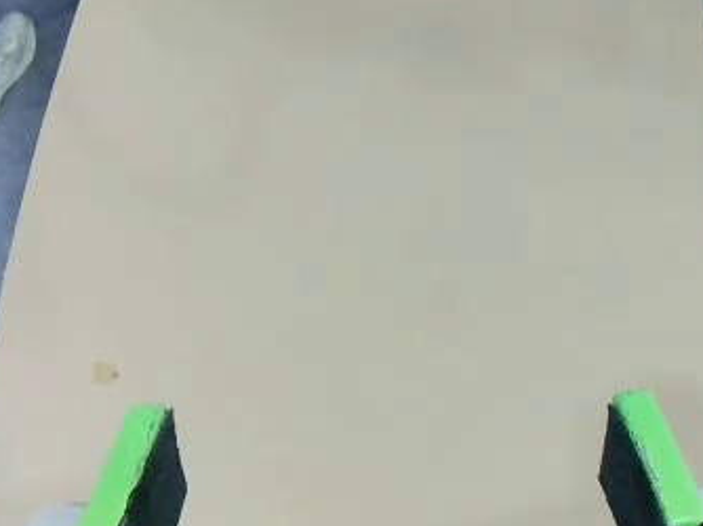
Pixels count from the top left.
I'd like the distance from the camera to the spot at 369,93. 63.3 cm
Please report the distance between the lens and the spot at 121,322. 57.8 cm
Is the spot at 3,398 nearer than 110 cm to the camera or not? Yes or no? yes
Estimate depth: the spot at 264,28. 65.3 cm
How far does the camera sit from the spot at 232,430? 55.6 cm
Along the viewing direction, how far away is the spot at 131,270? 58.9 cm
